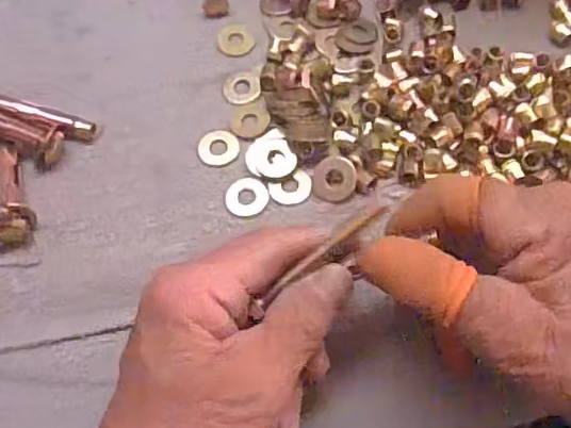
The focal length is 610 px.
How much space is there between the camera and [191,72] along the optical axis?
0.32m

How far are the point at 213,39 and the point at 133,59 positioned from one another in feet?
0.15

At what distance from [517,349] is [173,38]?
0.786 feet

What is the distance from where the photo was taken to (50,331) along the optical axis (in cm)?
25.7

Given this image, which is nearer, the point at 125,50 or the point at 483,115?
the point at 483,115

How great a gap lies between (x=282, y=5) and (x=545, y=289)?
218 mm

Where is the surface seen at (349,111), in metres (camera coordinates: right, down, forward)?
(0.033, -0.052, 0.307)

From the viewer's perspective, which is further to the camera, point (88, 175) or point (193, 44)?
point (193, 44)

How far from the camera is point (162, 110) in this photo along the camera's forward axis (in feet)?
1.03

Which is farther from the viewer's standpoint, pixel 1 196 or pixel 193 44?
pixel 193 44

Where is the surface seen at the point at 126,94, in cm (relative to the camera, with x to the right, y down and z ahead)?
(-8.3, -6.3, 31.8)

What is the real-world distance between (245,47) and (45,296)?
164 mm

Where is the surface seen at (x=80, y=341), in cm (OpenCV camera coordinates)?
(-8.6, 5.4, 25.6)

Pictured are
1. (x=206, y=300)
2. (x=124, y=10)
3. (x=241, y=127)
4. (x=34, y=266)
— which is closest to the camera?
(x=206, y=300)

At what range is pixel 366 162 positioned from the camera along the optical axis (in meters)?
0.29

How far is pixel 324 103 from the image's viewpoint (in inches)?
12.07

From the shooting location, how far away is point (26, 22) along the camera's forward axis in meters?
0.34

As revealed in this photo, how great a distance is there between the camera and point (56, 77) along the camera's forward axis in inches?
12.64

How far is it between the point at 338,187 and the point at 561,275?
11.6 cm

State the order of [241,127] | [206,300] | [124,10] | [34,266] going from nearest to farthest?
[206,300] < [34,266] < [241,127] < [124,10]

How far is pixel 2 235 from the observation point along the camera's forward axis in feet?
0.91

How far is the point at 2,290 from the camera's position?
0.27m

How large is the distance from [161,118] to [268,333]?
151 millimetres
